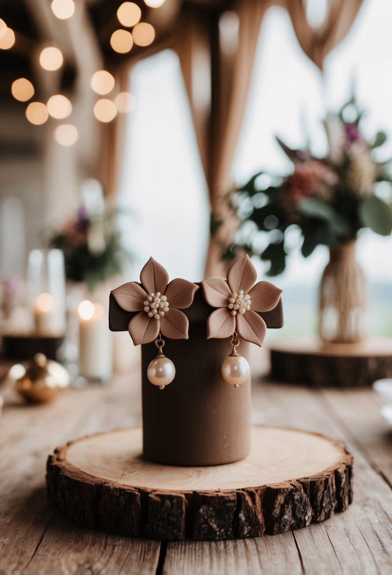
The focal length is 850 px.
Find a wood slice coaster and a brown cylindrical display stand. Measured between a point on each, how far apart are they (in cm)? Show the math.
Wood slice coaster: at (200, 493), depth ≈ 37.6 cm
Brown cylindrical display stand: at (195, 395), depth ≈ 40.4 cm
Offset in the image plane ≈ 4.0 cm
Depth offset = 40.4 - 37.6 = 2.8 cm
Straight-line distance = √(offset in the image plane² + depth offset²) = √(4.0² + 2.8²) = 4.9 cm
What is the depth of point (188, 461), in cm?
40.4
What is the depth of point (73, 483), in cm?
39.4
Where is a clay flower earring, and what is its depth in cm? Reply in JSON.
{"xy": [239, 313], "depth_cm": 40.3}
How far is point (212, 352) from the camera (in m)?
0.405
